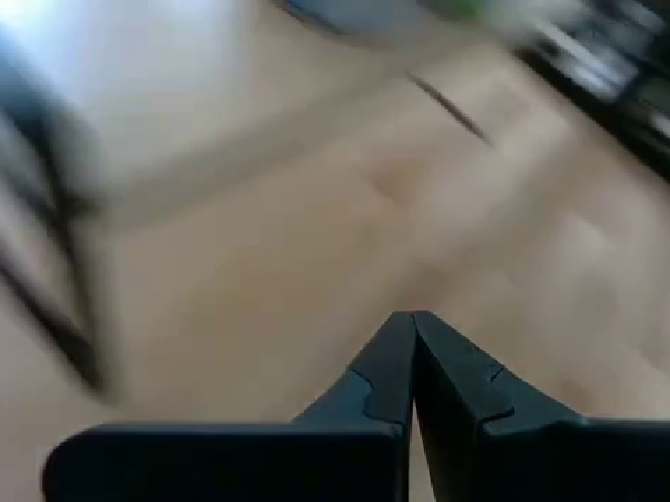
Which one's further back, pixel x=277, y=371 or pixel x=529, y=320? pixel x=529, y=320
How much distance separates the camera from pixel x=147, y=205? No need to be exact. 298 millimeters
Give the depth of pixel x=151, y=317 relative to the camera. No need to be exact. 261 millimeters
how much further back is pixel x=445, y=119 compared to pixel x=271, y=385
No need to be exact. 202 millimeters
